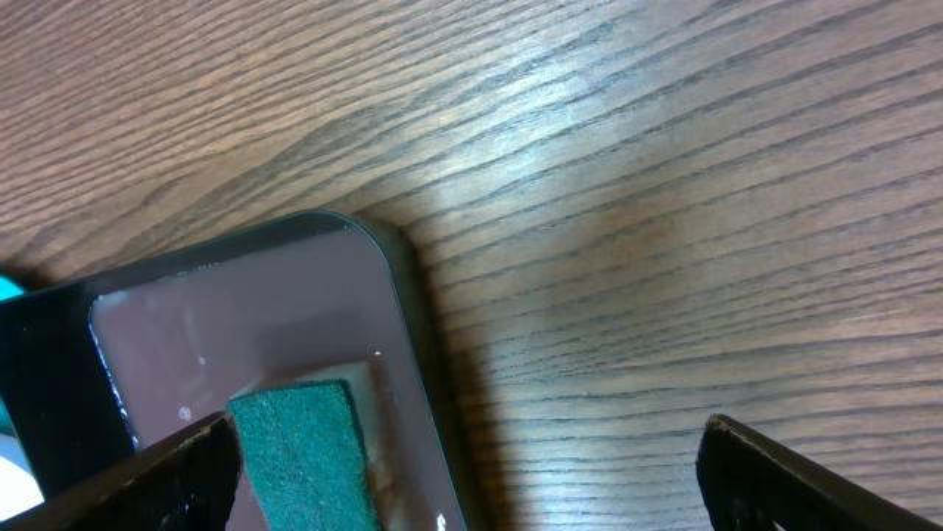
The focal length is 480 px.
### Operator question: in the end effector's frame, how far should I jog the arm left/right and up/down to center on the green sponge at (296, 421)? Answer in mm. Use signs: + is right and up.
(-65, -58)

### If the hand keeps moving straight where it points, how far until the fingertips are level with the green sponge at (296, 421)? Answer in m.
0.067

